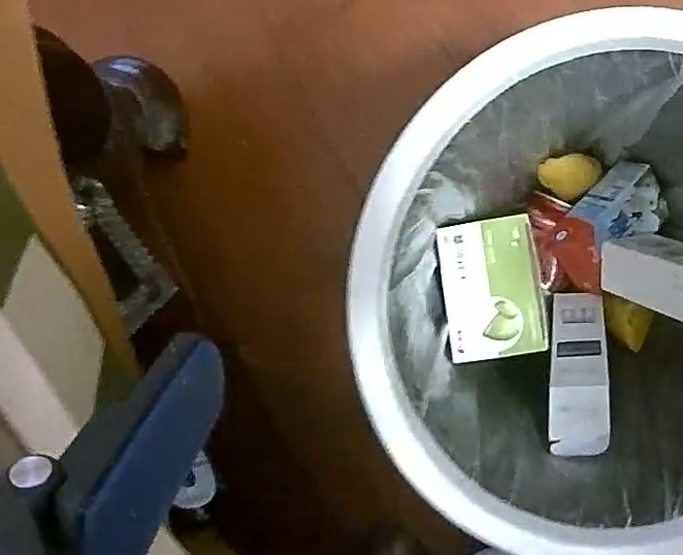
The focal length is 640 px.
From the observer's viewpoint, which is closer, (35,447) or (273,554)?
(35,447)

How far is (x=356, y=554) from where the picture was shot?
55.3 centimetres

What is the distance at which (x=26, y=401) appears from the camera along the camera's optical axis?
20.7 centimetres

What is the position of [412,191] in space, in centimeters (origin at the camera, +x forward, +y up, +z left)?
(25.3, 3.5, -2.9)

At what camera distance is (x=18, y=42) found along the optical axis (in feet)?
0.871

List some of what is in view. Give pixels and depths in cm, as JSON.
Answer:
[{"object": "round white-rimmed trash bin", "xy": [373, 221], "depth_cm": 24.9}, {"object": "green-and-white box", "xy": [493, 300], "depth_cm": 37.0}, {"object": "yellow peel", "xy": [568, 167], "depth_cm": 41.1}, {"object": "narrow white carton", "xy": [577, 370], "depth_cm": 35.0}, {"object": "white barcode box", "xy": [675, 283], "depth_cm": 32.7}]

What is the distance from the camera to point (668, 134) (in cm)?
32.5

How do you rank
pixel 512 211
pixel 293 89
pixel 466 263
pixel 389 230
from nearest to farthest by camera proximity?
pixel 389 230, pixel 466 263, pixel 512 211, pixel 293 89

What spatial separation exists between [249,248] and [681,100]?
0.372 meters

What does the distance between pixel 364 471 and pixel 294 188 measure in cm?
25.5

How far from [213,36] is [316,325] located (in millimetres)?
269

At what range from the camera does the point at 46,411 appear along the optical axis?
21.5cm

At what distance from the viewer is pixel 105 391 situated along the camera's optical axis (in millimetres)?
322

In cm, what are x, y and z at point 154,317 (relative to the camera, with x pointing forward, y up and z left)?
(49.9, -3.6, 15.2)

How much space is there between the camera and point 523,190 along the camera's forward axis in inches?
16.83

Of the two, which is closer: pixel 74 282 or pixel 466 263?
pixel 74 282

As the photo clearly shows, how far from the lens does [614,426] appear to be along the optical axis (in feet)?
1.115

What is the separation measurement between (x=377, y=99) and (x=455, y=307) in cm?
21.7
